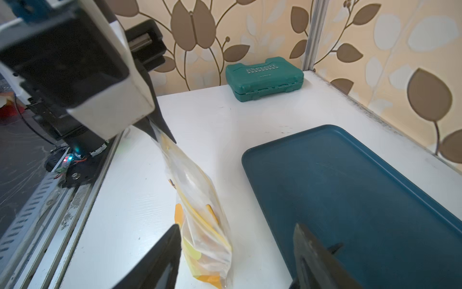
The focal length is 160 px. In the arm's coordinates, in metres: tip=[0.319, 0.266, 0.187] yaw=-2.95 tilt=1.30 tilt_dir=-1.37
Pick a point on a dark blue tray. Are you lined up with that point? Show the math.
Dark blue tray: pixel (321, 182)
Going straight down, the gripper lands at: (241, 288)
Error right in the picture ≈ 0.155 m
Error up in the picture ≈ 0.143 m
Picture right, in the arm's axes = (cos(yaw), sin(yaw)) = (cos(-2.95), sin(-2.95)) = (-0.982, -0.190)
Picture up, in the arm's axes = (-sin(yaw), cos(yaw)) = (0.190, -0.982)
Move = error right * picture right + error up * picture up = 0.155 * (-0.982, -0.190) + 0.143 * (0.190, -0.982) = (-0.125, -0.170) m
Target = tip + move = (0.319, 0.266) + (-0.125, -0.170) = (0.194, 0.096) m
Length of the move = sqrt((-0.125)^2 + (-0.170)^2) = 0.211 m
Lined up (within 0.02 m)? 0.211 >= 0.02, so no
